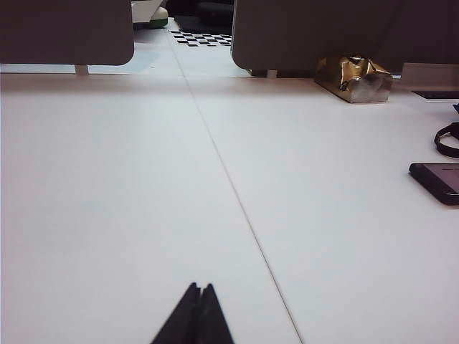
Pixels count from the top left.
Operator: Does the dark phone at (437, 181) appear on the left or right relative to the tool tip?
[a] left
[b] right
Robot: b
Operator: Tell me the along-axis distance from the gripper's tips to the dark phone at (437, 181).
[a] 280 mm
[b] 487 mm
Robot: a
